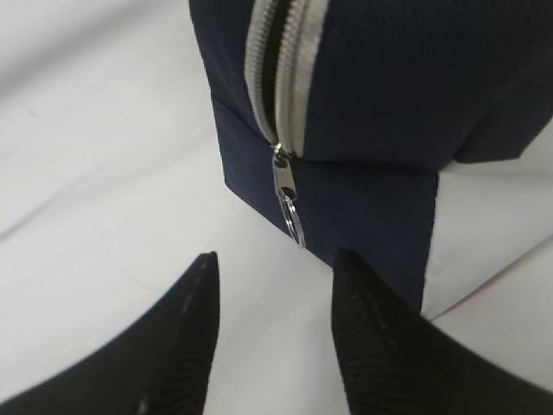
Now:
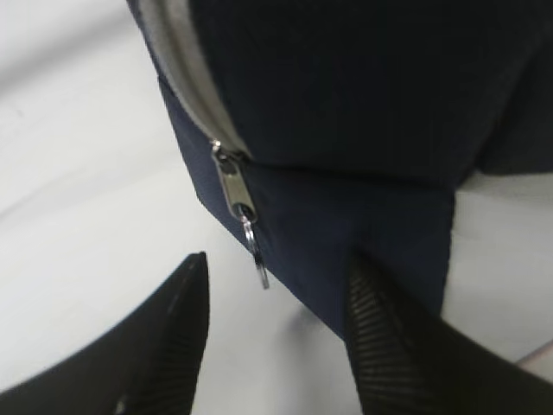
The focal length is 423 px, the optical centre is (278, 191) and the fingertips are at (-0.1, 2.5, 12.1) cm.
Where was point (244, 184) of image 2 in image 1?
[291, 174]
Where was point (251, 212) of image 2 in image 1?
[293, 193]
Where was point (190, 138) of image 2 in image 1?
[241, 140]
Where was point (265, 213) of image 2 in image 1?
[303, 194]
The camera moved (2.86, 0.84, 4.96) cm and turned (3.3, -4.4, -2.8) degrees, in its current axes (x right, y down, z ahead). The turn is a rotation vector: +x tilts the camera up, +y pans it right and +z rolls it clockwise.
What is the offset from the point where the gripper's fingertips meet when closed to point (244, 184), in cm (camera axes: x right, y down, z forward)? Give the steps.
In image 1: (291, 174)
Lens distortion: small
Corrected for the turn = (291, 174) rotated by (-3.3, 4.4, 2.8) degrees = (324, 200)
Shift in x = 324 - 244 = 80 px
Pixels from centre = 324 - 278 = 46 px
Depth = (focal length × move right - pixels from centre × move ahead) / shift = (423 × 2.86 - 46 × 4.96) / 80 = (1209.78 - 228.16) / 80 = 981.62 / 80 = 12.3 cm
Right of the camera = (x - centre x) × depth / focal length = (244 - 278) × 12.3 / 423 = -1.0 cm
Down from the camera = (y - centre y) × depth / focal length = (184 - 191) × 12.3 / 423 = -0.2 cm
Offset = (right, down, depth) - fingertips = (-1.0, -0.2, 12.3) - (-0.1, 2.5, 12.1) = (-0.9, -2.7, 0.2) cm
Would the fingertips close on that exact spot? no
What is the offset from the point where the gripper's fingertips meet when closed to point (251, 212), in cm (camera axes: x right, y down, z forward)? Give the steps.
In image 1: (293, 193)
Lens distortion: small
Corrected for the turn = (293, 193) rotated by (-3.3, 4.4, 2.8) degrees = (325, 219)
Shift in x = 325 - 251 = 74 px
Pixels from centre = 325 - 278 = 47 px
Depth = (focal length × move right - pixels from centre × move ahead) / shift = (423 × 2.86 - 47 × 4.96) / 74 = (1209.78 - 233.12) / 74 = 976.66 / 74 = 13.2 cm
Right of the camera = (x - centre x) × depth / focal length = (251 - 278) × 13.2 / 423 = -0.8 cm
Down from the camera = (y - centre y) × depth / focal length = (212 - 191) × 13.2 / 423 = 0.7 cm
Offset = (right, down, depth) - fingertips = (-0.8, 0.7, 13.2) - (-0.1, 2.5, 12.1) = (-0.7, -1.8, 1.1) cm
Would the fingertips close on that exact spot? no
